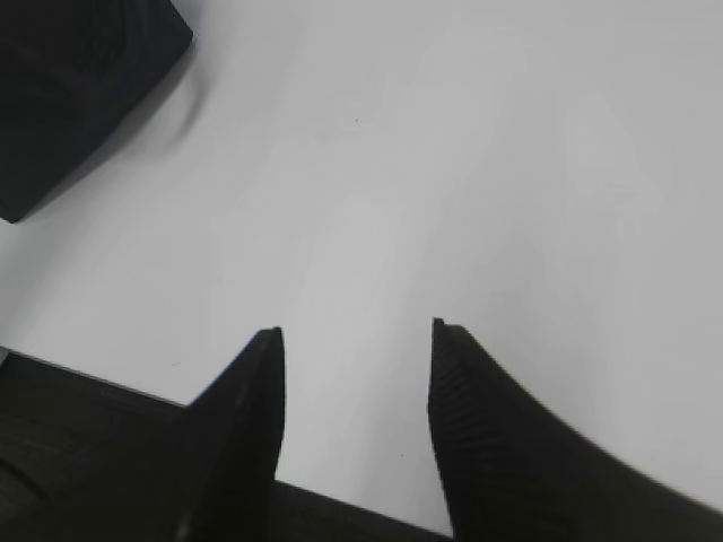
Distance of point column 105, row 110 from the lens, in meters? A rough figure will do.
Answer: 0.41 meters
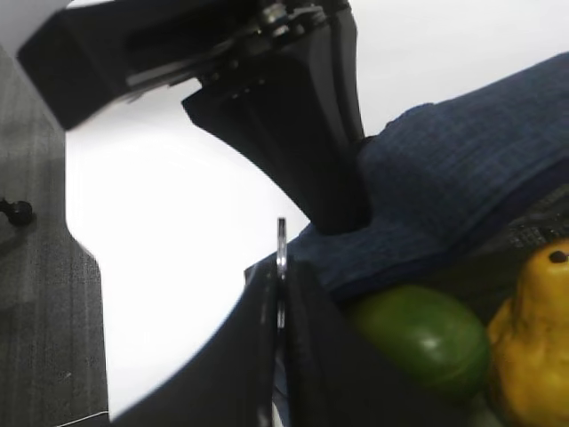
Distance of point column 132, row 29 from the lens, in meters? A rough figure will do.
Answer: 0.11 meters
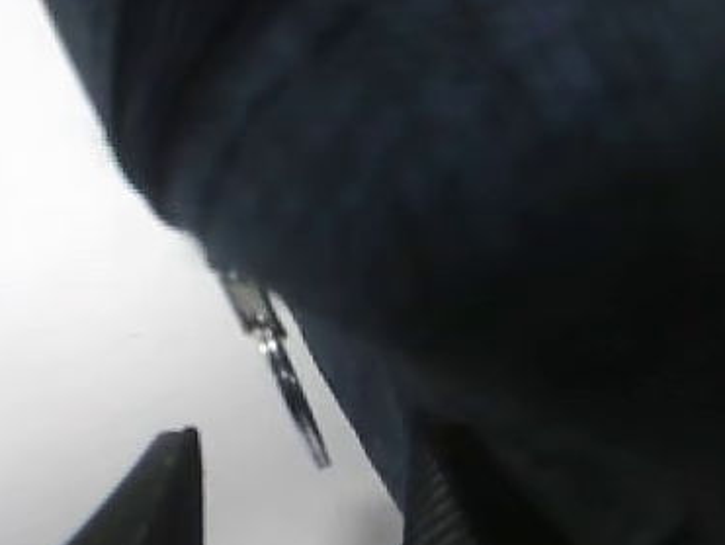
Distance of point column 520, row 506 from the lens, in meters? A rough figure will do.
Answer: 0.10 meters
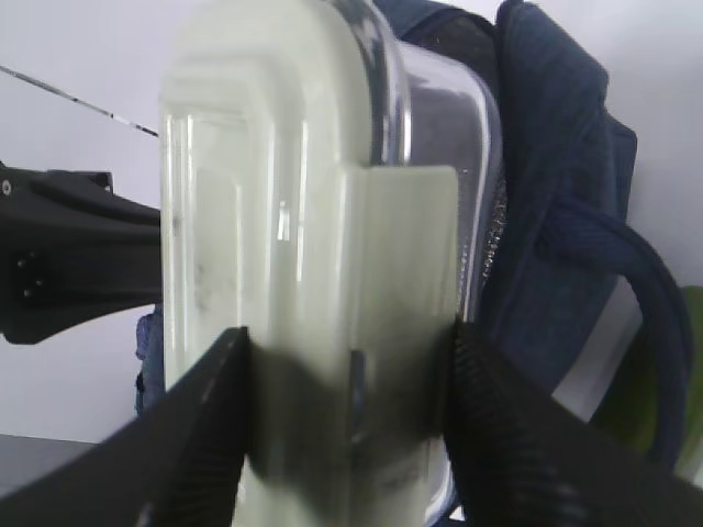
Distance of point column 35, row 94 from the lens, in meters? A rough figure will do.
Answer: 0.61 meters
